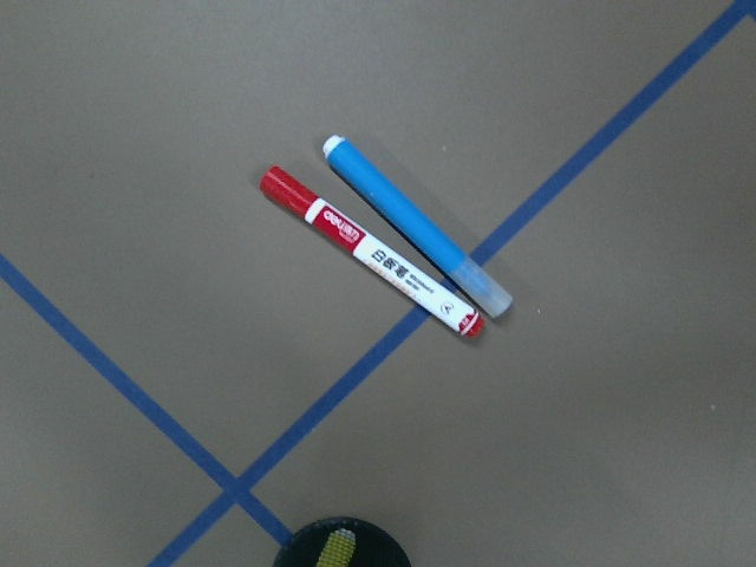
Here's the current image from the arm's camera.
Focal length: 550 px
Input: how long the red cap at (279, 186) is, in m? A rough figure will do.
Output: ~0.03 m.
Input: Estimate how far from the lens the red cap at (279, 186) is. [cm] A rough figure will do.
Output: ~29 cm.
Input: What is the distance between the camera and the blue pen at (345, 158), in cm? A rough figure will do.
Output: ~29 cm.
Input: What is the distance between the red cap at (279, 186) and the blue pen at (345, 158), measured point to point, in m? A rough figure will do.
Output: ~0.04 m.
